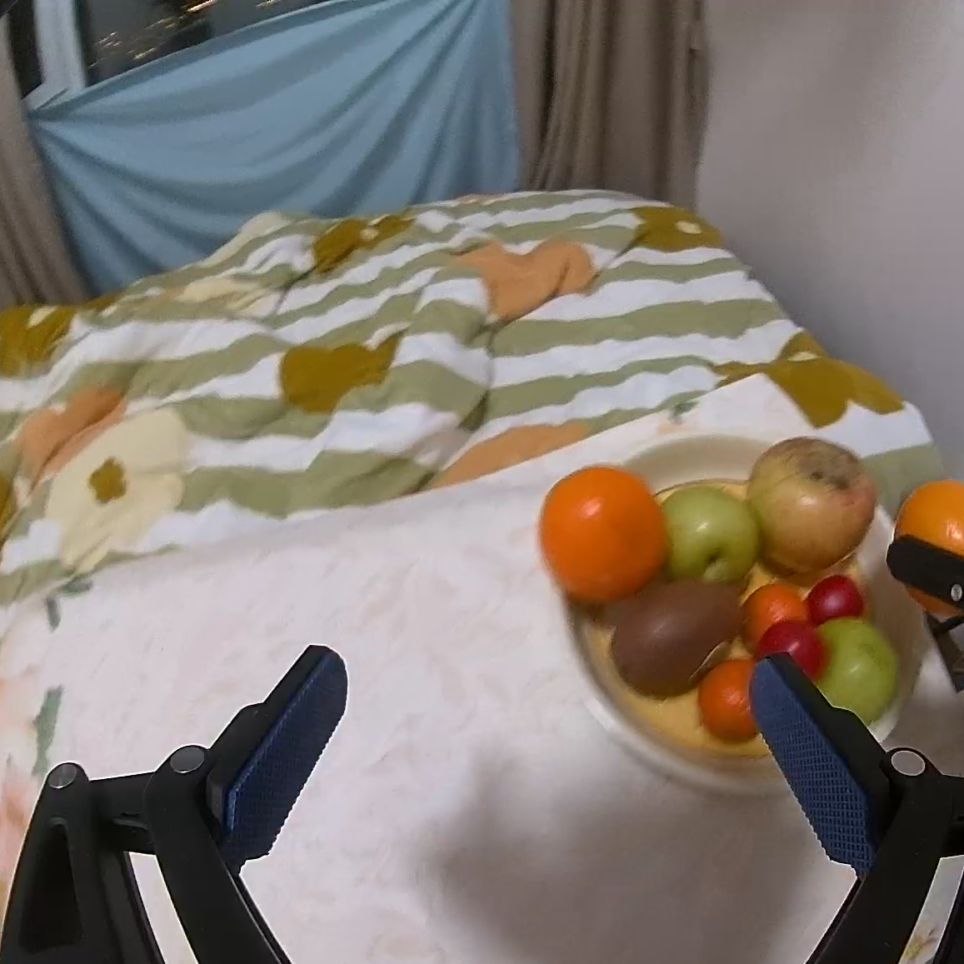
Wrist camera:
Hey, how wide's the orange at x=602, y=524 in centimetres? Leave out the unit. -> 5.2
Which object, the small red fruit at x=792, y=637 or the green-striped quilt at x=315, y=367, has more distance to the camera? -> green-striped quilt
